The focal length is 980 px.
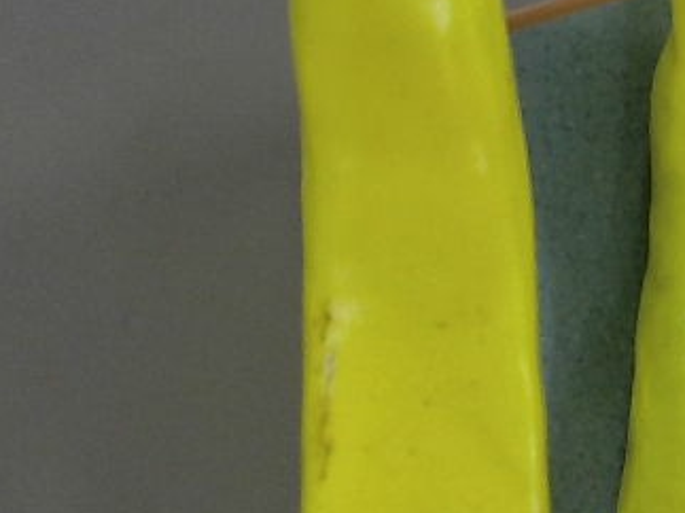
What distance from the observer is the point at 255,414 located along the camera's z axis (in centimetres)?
25.5

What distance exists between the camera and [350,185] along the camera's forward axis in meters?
0.13

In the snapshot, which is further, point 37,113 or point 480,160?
point 37,113

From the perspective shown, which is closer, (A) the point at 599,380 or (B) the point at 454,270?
(B) the point at 454,270

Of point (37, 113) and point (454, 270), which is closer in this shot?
point (454, 270)

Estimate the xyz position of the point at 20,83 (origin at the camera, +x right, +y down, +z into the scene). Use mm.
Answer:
(-82, -44, 249)

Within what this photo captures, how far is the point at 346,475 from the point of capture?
5.15 inches

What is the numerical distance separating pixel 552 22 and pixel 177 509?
0.487ft

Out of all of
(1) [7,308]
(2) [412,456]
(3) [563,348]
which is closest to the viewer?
(2) [412,456]

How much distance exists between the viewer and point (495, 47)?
134 mm

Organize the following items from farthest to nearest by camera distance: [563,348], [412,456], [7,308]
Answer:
[7,308] → [563,348] → [412,456]

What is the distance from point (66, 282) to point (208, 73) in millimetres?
65

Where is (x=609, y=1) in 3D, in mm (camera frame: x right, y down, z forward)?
(58, -56, 210)

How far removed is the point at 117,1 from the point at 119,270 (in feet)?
0.23

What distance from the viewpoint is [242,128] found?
25.7 cm

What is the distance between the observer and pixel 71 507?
0.25 metres

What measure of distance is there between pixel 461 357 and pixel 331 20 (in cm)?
4.9

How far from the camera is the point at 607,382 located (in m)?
0.21

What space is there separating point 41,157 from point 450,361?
0.509 ft

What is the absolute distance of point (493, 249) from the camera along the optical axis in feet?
0.43

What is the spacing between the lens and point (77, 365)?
0.25m

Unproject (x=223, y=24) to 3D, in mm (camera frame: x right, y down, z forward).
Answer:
(-31, -62, 257)
